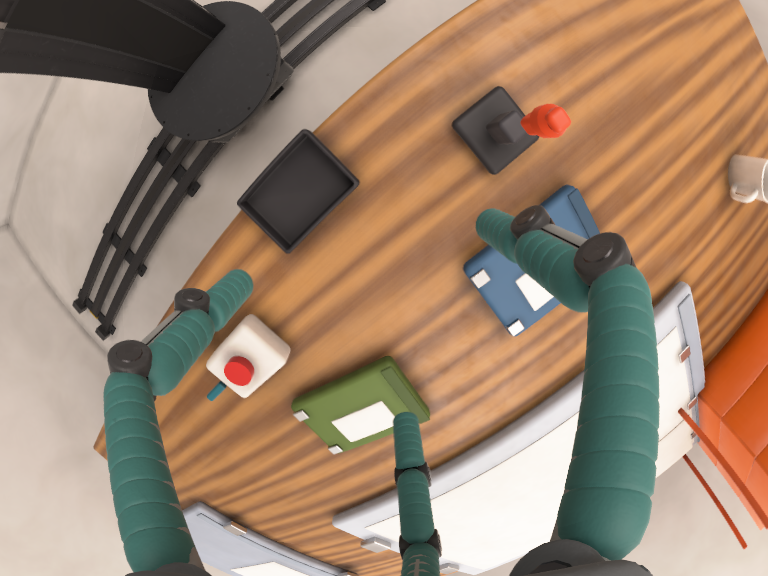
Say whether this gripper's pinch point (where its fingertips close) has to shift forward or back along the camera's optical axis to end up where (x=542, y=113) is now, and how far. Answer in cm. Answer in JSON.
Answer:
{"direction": "forward", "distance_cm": 4.1}

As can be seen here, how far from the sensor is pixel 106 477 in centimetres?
95.2

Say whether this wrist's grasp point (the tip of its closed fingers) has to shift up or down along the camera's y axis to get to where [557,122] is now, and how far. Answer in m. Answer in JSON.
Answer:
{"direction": "up", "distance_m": 0.137}

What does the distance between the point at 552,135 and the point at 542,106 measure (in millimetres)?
24

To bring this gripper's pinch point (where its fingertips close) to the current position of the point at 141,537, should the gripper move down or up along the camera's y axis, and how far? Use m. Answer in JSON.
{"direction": "down", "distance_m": 0.031}

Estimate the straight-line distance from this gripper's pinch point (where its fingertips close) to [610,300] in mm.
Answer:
120

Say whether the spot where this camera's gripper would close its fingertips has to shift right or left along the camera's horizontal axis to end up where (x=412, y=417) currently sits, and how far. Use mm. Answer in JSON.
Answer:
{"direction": "right", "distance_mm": 20}

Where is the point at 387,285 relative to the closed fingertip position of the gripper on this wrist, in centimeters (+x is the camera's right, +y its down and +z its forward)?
(0.8, -1.9, 25.4)

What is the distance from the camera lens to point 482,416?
20.14 inches

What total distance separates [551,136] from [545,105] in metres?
0.03

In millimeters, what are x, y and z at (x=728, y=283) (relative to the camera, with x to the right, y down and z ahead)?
(710, -9, 422)

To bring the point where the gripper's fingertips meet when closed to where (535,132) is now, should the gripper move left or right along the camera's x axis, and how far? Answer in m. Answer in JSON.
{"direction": "right", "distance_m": 0.124}

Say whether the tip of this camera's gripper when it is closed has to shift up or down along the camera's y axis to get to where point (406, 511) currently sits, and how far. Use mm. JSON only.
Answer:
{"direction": "down", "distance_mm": 87}

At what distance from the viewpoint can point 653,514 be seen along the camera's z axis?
100.7cm

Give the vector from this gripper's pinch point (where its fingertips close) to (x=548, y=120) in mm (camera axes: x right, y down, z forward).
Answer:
(124, -139, 36)

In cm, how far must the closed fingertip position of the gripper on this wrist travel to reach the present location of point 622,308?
12.4

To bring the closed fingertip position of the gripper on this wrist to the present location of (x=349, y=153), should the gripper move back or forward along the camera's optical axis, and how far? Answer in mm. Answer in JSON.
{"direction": "forward", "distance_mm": 192}

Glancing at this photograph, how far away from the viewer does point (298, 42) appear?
88.0 centimetres

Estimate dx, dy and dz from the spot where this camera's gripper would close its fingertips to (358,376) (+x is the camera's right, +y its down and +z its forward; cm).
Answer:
(-3.2, 10.6, 28.2)

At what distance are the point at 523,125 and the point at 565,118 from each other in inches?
2.10
